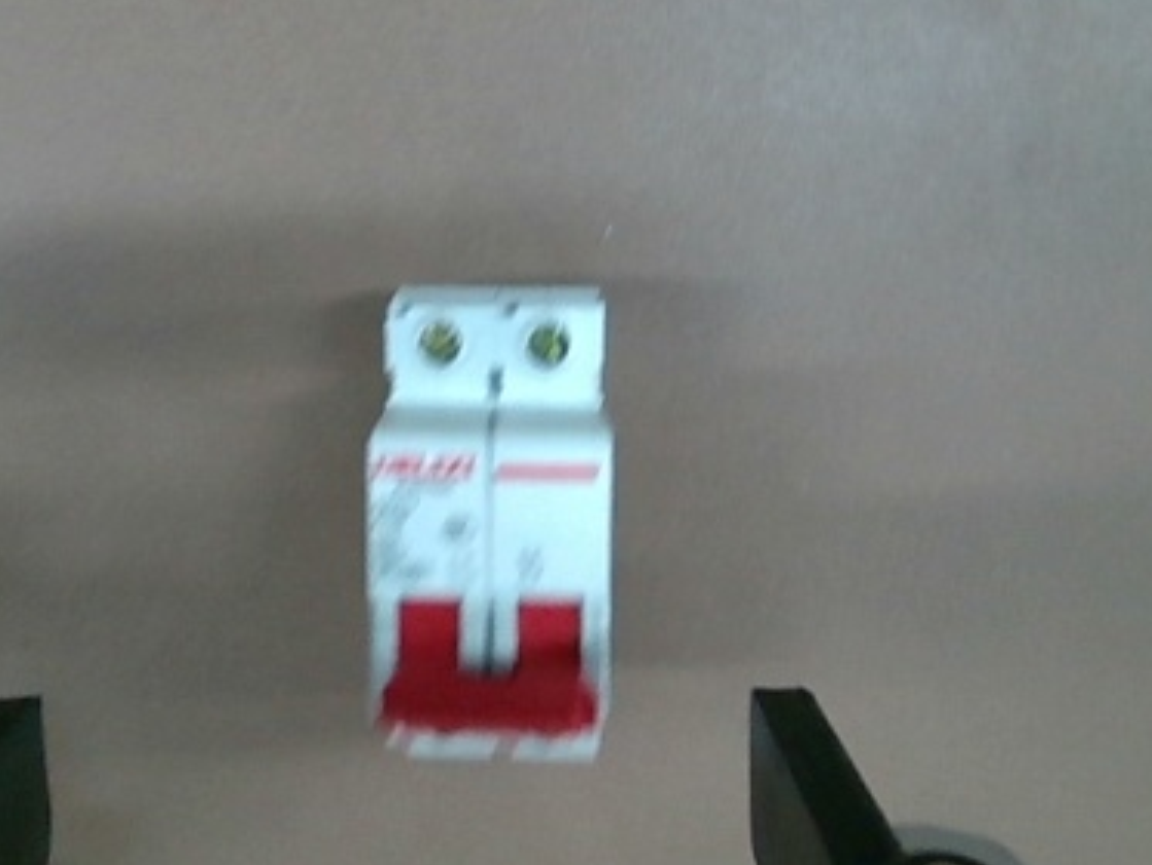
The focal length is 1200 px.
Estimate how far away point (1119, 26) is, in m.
0.23
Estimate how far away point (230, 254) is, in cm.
24.2
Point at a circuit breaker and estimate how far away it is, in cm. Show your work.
Location: (492, 437)
Edge pixels: (491, 288), (491, 755)
Apparent size = 755 − 288 = 467 px
Actual size ≈ 7.4 cm
Depth = focal length × actual size / apparent size = 1200 × 7.4 / 467 = 19.0 cm
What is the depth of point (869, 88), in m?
0.23
